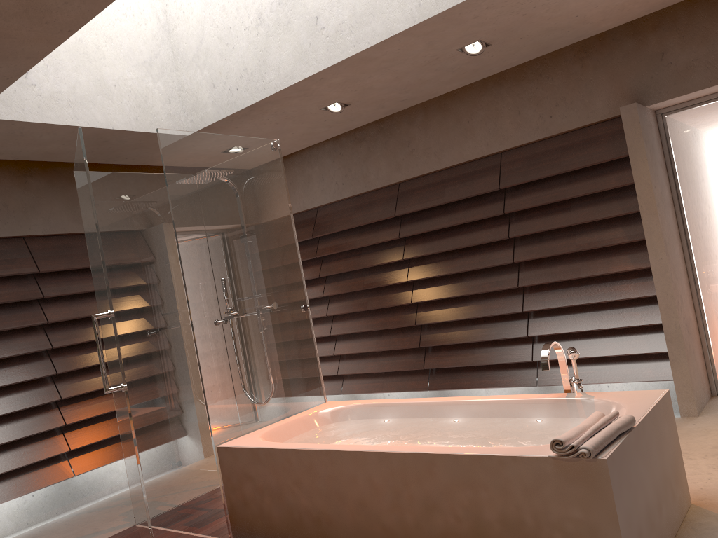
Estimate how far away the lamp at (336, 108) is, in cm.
454.3
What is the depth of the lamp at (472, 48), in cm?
382.9
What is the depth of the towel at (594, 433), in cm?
218.3
